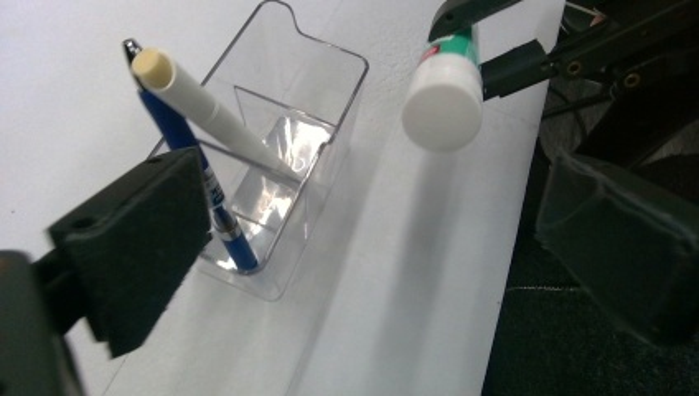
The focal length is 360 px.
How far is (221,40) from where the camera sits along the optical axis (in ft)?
0.969

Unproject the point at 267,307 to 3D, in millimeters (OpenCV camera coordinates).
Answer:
(-51, 68, 222)

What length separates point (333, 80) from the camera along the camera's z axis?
0.204 metres

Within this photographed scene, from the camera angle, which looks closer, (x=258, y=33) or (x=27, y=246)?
(x=258, y=33)

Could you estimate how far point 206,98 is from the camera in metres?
0.131

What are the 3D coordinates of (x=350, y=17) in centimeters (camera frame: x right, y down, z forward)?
(0.1, -16.1, 31.8)

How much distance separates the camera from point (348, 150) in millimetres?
268

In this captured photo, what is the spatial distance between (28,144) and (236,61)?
18.4 cm

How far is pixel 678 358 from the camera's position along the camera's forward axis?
0.195 m

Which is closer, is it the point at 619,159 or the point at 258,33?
the point at 258,33

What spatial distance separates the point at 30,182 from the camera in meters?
0.236

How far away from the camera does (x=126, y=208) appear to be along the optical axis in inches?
2.53

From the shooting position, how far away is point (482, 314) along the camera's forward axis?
23.3 centimetres

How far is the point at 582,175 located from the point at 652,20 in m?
0.095

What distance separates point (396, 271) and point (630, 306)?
17.6cm

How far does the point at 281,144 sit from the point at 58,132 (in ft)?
0.512
